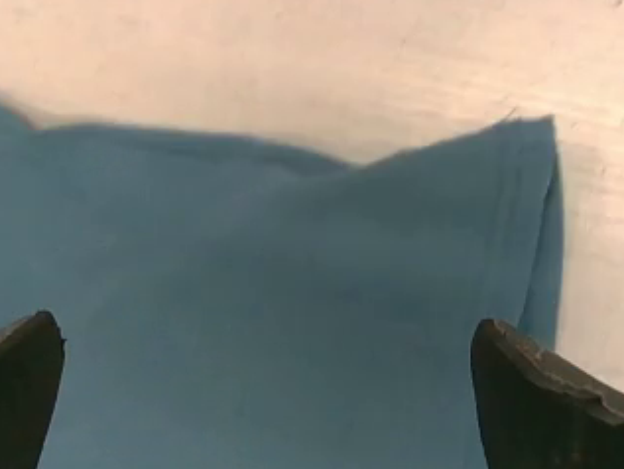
Camera distance of the spot at [16, 337]?
1) 56.3 centimetres
2) 12.9 centimetres
3) 26.9 centimetres
Answer: 2) 12.9 centimetres
What is the distance between the camera and the spot at [0, 276]?
1) 18.3 centimetres
2) 62.6 centimetres
3) 9.9 centimetres
4) 33.8 centimetres
Answer: 4) 33.8 centimetres
depth check: the spot at [26, 334] beyond the spot at [203, 46]?
1) No
2) Yes
Answer: 1) No
Of the two, the spot at [6, 399] and the spot at [223, 148], which is closest to the camera?
1) the spot at [223, 148]
2) the spot at [6, 399]
Answer: 2) the spot at [6, 399]
Can you estimate how far the spot at [203, 46] is from the spot at [6, 399]?
1) 13.5 centimetres
2) 8.6 centimetres
3) 21.1 centimetres
Answer: 3) 21.1 centimetres
How far away from the viewer does the spot at [461, 95] sit?
1) 239.4 centimetres
2) 28.2 centimetres
3) 57.5 centimetres
4) 117.3 centimetres
Answer: 2) 28.2 centimetres
Based on this photo, what's the distance between the spot at [223, 148] and the spot at [0, 276]?
1) 12.0 centimetres
2) 6.0 centimetres
Answer: 1) 12.0 centimetres
